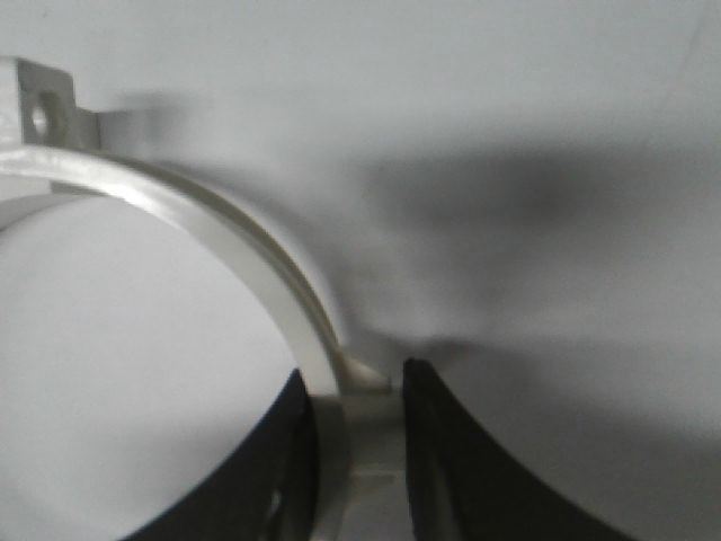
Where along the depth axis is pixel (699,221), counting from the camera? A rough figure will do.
14 cm
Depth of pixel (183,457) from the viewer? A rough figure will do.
14 cm
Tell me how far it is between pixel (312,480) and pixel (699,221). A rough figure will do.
12 cm
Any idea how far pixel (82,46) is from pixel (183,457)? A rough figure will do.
10 cm
